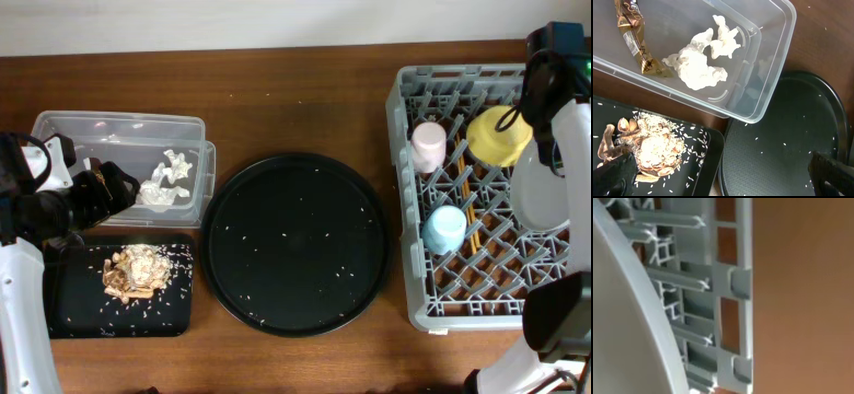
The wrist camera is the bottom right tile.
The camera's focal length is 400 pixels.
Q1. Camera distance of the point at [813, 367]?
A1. 51.4 centimeters

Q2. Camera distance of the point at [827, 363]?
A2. 49.9 centimeters

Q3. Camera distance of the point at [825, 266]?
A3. 45.2 centimeters

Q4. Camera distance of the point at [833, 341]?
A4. 48.1 centimeters

